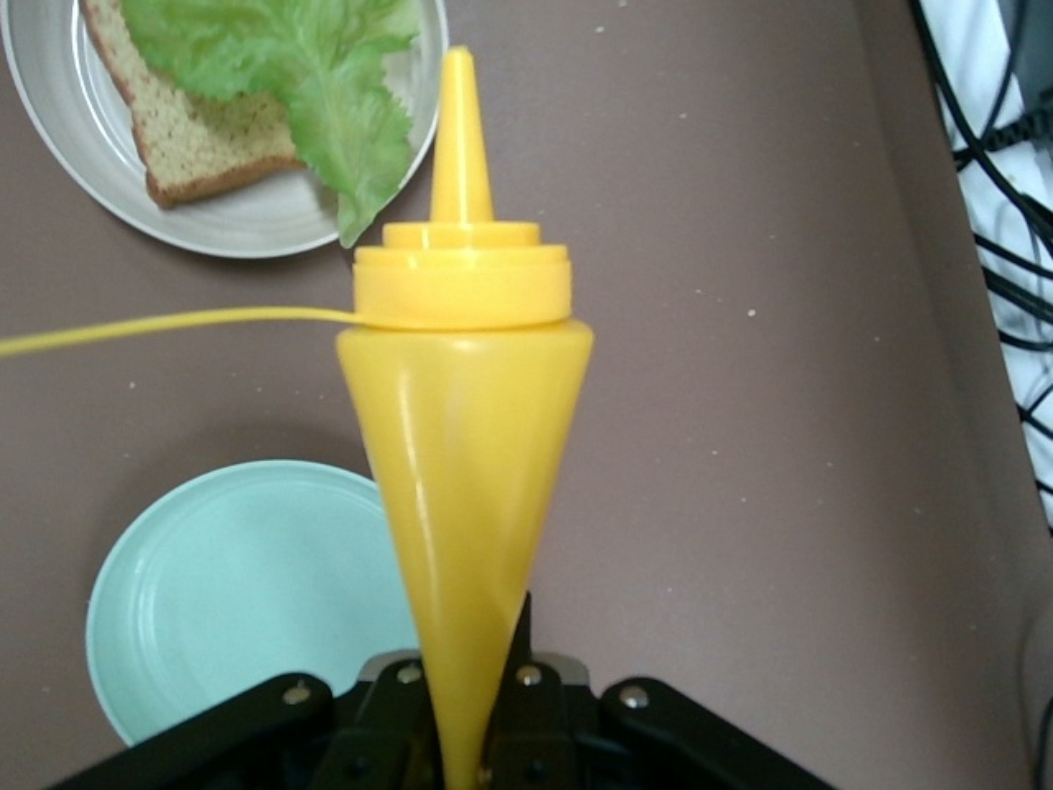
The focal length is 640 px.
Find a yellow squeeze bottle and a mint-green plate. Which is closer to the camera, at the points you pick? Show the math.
Yellow squeeze bottle: at (466, 357), depth ≈ 8.9 cm
Mint-green plate: at (257, 575), depth ≈ 35.0 cm
Depths: 8.9 < 35.0
Closer: yellow squeeze bottle
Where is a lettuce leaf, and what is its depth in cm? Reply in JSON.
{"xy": [316, 53], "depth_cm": 28.9}
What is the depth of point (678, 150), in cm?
35.9
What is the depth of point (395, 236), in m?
0.096
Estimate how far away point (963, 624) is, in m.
0.428
